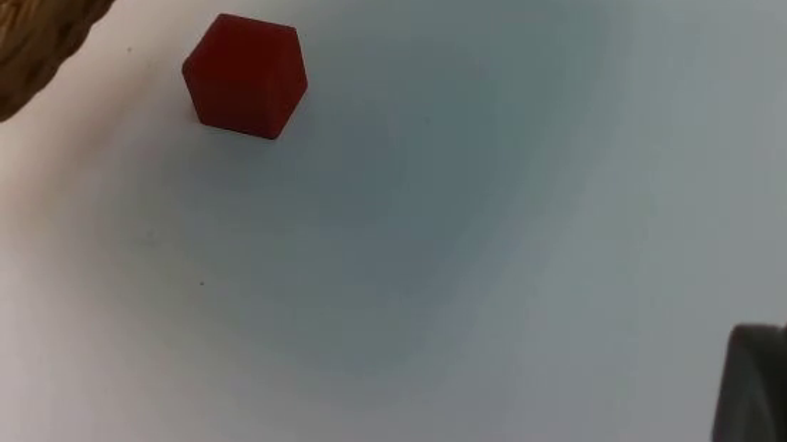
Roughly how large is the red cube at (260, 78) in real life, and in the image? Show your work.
True size ≈ 7.5 cm
Edge pixels: (184, 63), (306, 88)
Size in the image = √((306 − 184)² + (88 − 63)²) = 125 px
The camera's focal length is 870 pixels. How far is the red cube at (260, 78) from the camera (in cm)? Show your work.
Depth = focal length × true size / size in the image = 870 × 7.5 / 125 = 52.2 cm
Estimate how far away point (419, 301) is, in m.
0.442
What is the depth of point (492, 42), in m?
0.571
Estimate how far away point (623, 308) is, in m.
0.436
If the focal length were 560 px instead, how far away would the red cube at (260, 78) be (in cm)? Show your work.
Depth = focal length × true size / size in the image = 560 × 7.5 / 125 = 33.6 cm
